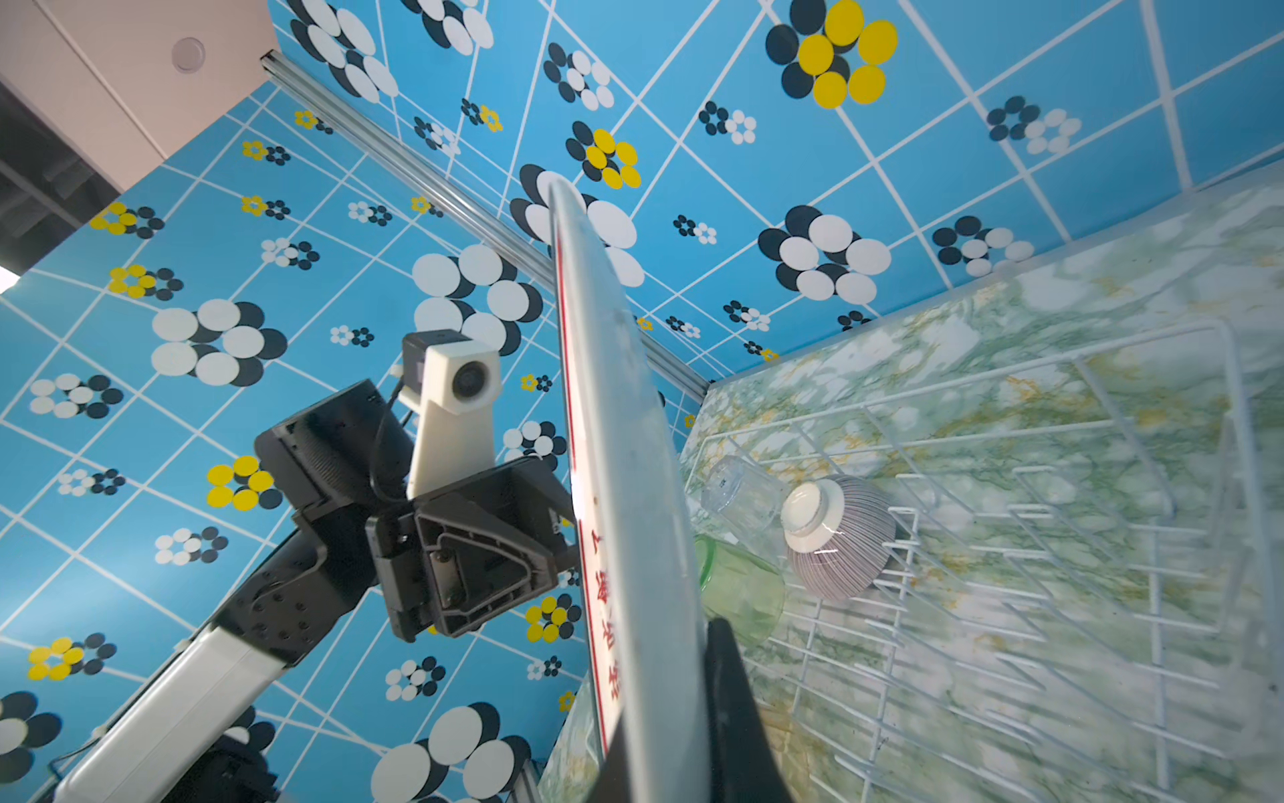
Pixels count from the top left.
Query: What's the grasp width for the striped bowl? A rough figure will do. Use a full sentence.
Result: The striped bowl measures 9 cm across.
